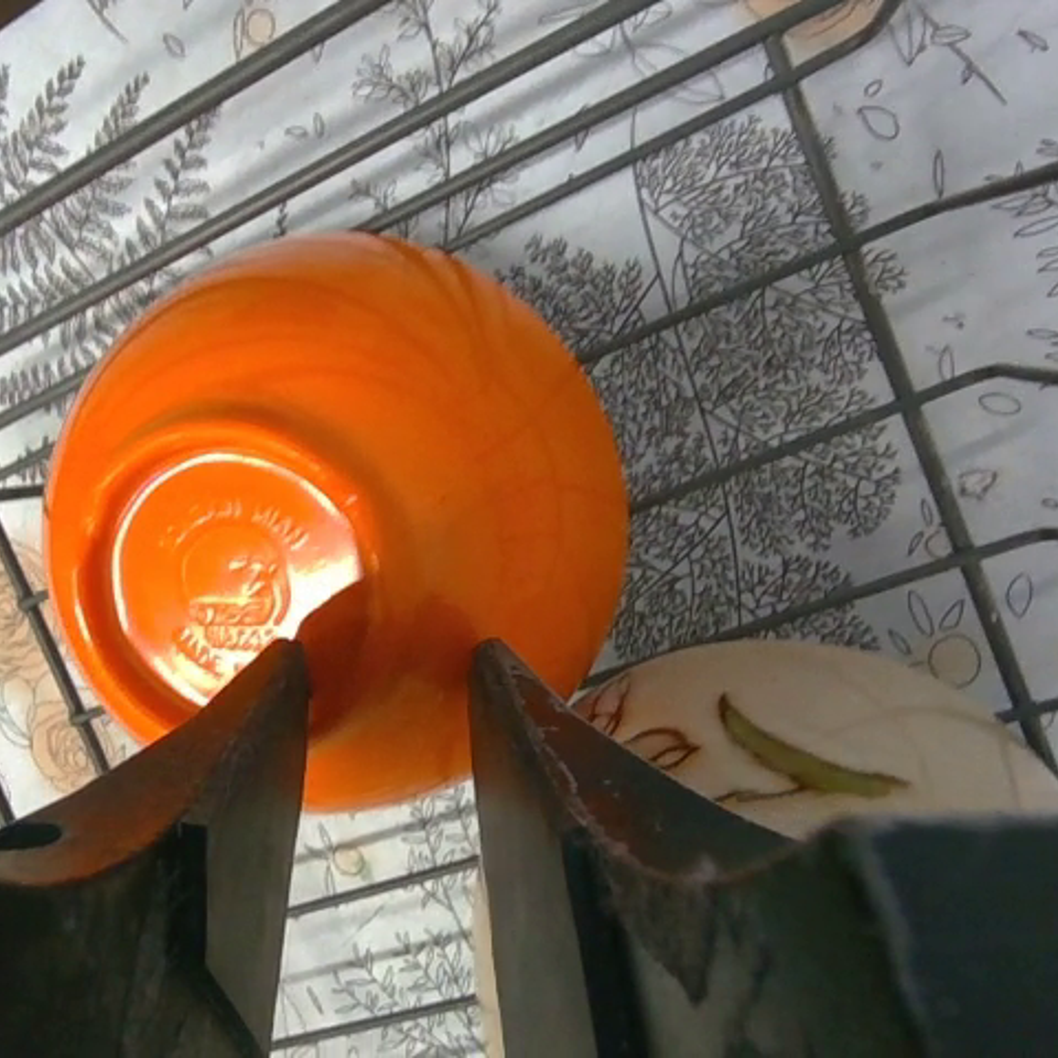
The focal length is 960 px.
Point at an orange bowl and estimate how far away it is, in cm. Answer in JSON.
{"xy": [333, 441], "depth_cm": 14.0}
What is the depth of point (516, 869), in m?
0.092
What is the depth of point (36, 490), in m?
0.246
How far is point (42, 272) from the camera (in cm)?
23.8
